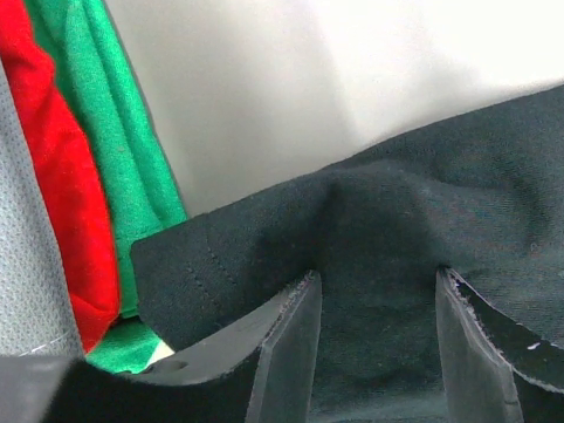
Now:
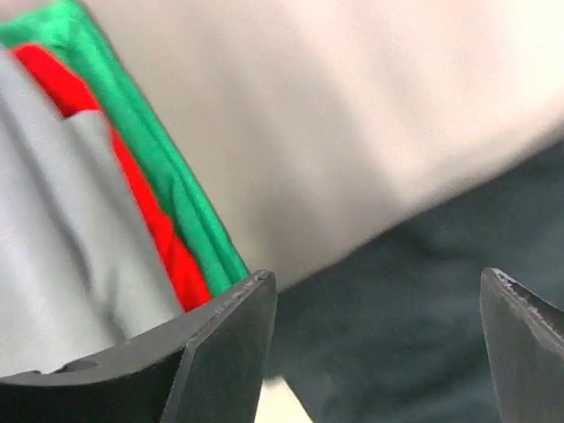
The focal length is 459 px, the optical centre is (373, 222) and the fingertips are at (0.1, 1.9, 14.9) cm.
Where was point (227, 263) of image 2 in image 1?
[143, 156]
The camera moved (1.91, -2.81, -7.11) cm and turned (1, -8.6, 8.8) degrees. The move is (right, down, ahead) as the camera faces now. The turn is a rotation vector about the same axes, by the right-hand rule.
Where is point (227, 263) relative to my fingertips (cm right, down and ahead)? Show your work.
Same point in image 1: (143, 156)
Lens distortion: small
Without the rotation = (143, 156) rotated by (-1, 8.6, -8.8) degrees = (218, 197)
Parallax in y = 197 - 263 = -66 px
Pixels from centre = 197 - 222 = -25 px
Depth = (focal length * move down - pixels from centre * move ahead) / parallax = (459 * (-2.81) - (-25) * (-7.11)) / (-66) = (-1289.79 - 177.75) / (-66) = -1467.54 / (-66) = 22.2 cm
Right of the camera = (x - centre x) * depth / focal length = (227 - 373) * 22.2 / 459 = -7.1 cm
Down from the camera = (y - centre y) * depth / focal length = (263 - 222) * 22.2 / 459 = 2.0 cm
From the fingertips = (right, down, depth) - fingertips = (-7.1, 2.0, 22.2) - (0.1, 1.9, 14.9) = (-7.2, 0.1, 7.3) cm
Between the fingers? no
